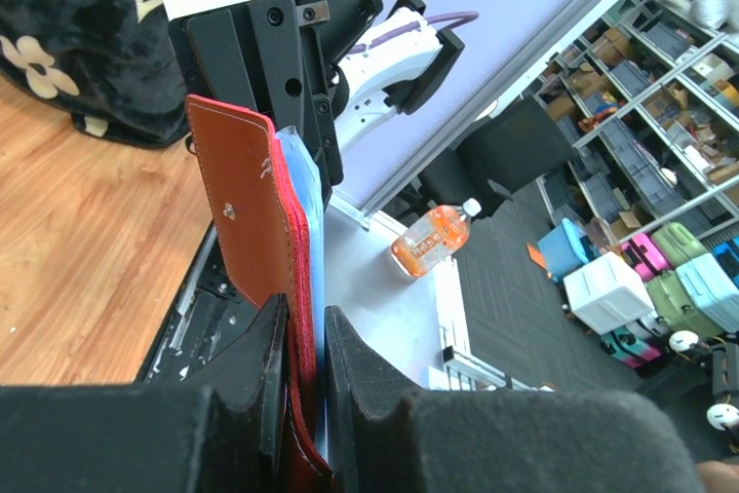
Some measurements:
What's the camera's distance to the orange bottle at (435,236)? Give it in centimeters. About 88.0 cm from the camera.
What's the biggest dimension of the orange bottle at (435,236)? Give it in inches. Approximately 8.0 in.
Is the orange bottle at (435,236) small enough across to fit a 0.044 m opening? No
